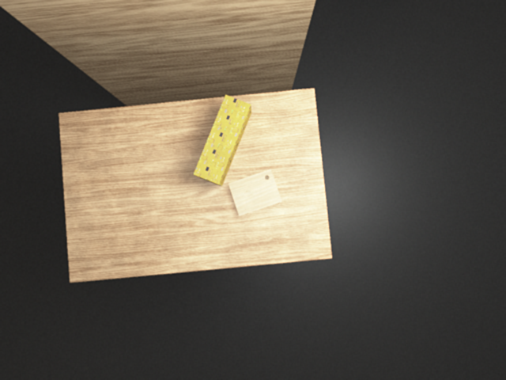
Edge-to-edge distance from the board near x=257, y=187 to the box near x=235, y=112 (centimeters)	1.5
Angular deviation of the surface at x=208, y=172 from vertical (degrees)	90
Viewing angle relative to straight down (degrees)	3
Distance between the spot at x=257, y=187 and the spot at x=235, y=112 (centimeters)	22.6
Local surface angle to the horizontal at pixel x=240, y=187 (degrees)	0
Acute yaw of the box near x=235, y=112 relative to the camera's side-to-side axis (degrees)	68
